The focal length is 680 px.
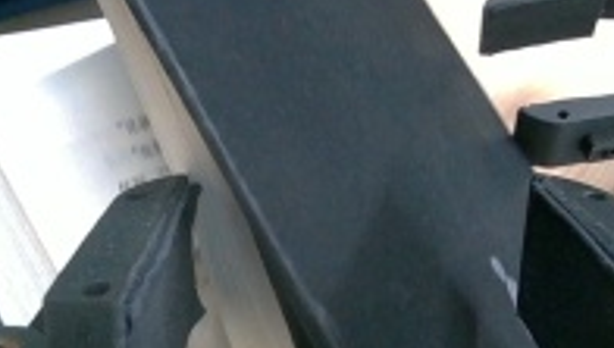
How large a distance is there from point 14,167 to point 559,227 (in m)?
0.095

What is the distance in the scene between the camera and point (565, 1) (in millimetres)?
223

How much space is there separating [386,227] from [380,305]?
0.019 meters

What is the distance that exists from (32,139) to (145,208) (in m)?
0.057

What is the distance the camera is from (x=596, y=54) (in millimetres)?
367

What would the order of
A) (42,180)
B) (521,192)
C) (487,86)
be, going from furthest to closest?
(487,86) > (521,192) > (42,180)

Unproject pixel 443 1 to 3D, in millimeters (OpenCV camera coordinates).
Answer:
(59, -75, 299)

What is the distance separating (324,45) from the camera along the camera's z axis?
0.137 meters

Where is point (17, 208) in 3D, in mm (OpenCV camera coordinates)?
(-53, 6, 122)

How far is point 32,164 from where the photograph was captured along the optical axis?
0.128 m

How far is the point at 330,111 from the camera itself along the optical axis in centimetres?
12.2

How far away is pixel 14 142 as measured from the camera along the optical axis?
12.8cm

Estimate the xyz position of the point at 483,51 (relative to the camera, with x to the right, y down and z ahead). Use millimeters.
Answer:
(61, -42, 236)

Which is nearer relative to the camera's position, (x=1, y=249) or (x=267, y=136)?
(x=267, y=136)

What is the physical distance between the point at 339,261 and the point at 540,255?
0.028 metres

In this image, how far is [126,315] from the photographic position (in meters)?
0.067

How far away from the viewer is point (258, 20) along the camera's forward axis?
0.119 m

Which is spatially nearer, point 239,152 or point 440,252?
point 239,152

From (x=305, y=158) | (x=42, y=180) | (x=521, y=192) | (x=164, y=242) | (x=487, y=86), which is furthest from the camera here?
(x=487, y=86)

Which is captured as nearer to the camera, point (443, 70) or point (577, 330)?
point (577, 330)

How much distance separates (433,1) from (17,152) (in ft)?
0.691

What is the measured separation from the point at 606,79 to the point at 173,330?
33.3cm

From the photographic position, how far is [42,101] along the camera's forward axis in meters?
0.136
